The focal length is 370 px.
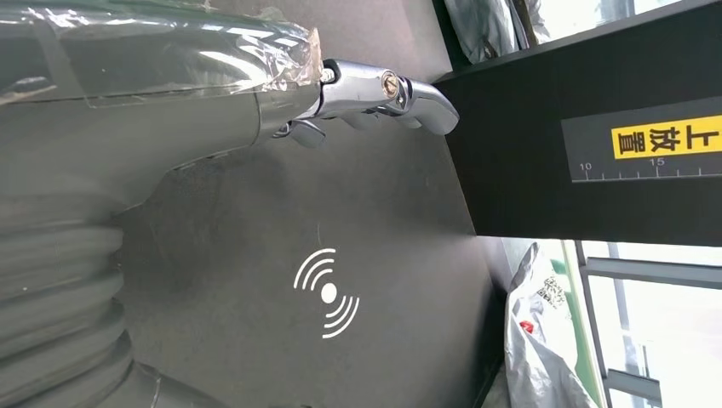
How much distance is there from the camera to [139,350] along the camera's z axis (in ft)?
0.41

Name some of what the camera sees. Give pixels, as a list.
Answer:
- scan symbol (328,293)

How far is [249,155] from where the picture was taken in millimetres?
156
